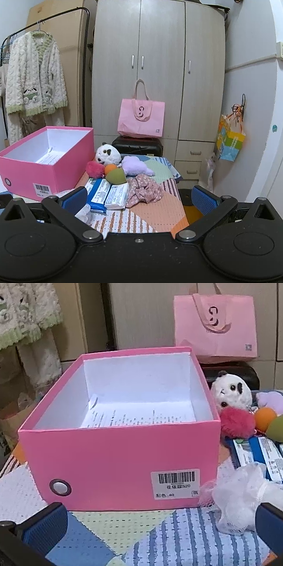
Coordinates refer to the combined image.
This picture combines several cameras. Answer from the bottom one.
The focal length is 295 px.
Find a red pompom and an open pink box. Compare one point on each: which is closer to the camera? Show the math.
Red pompom: pixel (235, 421), depth ≈ 38.2 cm
Open pink box: pixel (124, 453), depth ≈ 27.8 cm
Depths: 27.8 < 38.2
Closer: open pink box
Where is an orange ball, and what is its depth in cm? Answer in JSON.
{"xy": [264, 418], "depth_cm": 39.2}
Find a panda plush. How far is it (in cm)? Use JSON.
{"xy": [232, 389], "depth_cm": 45.8}
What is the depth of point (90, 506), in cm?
31.8
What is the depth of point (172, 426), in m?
0.262
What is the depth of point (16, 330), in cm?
89.9
